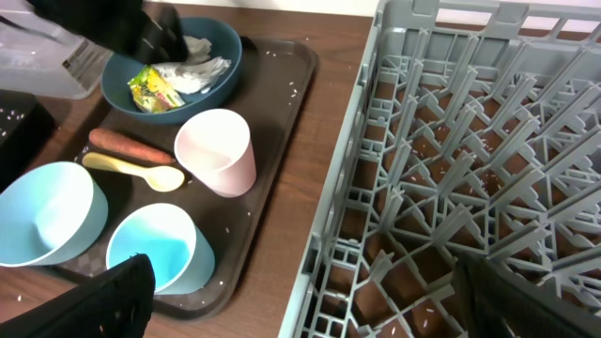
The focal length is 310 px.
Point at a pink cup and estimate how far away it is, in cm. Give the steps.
Pixel: (213, 145)
Edge pixels: (207, 111), (221, 195)
Size in the image = √((221 - 207)² + (195 - 111)²) = 85 px
Physical size ≈ 9.4 cm
Depth = focal length × physical size / size in the image = 310 × 9.4 / 85 = 34.3 cm
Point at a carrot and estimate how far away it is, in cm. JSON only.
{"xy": [107, 140], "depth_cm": 39.4}
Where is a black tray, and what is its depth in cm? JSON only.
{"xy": [226, 217], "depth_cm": 35.0}
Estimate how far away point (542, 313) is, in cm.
6.2
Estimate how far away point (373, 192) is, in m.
0.332
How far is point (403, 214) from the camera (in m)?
0.317
